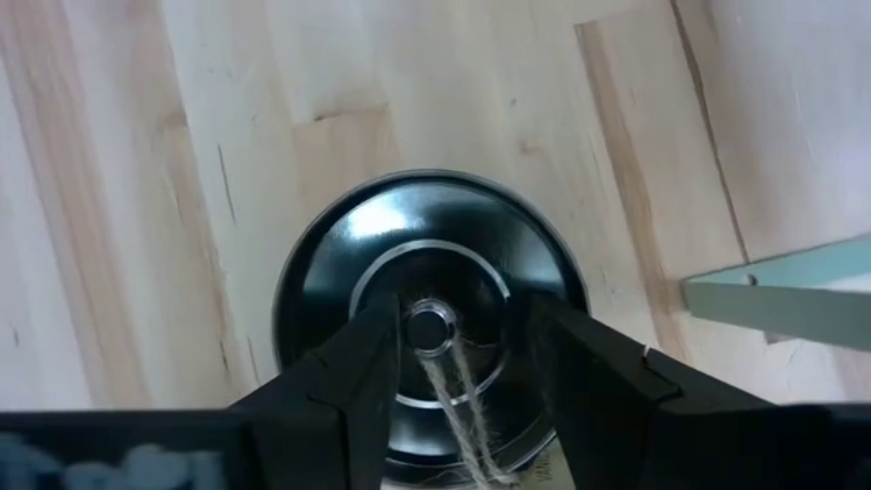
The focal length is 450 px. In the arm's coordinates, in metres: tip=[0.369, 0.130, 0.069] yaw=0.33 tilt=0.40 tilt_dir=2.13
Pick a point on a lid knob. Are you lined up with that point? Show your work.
Lid knob: pixel (429, 327)
Where the gripper would land: (475, 317)
Offset right in the image: about -0.013 m
Offset up in the image: about -0.003 m
Image right, in the arm's axes = (cos(yaw), sin(yaw)) = (cos(0.33), sin(0.33)) = (0.946, 0.324)
Image up, in the arm's axes = (-sin(yaw), cos(yaw)) = (-0.324, 0.946)
Move = offset right * image right + offset up * image up = -0.013 * (0.946, 0.324) + (-0.003) * (-0.324, 0.946) = (-0.011, -0.007) m
New position = tip + move = (0.369, 0.130) + (-0.011, -0.007) = (0.358, 0.123) m
Length of the move = sqrt((-0.011)^2 + (-0.007)^2) = 0.013 m
Lined up (within 0.02 m)? 0.013 < 0.02, so yes
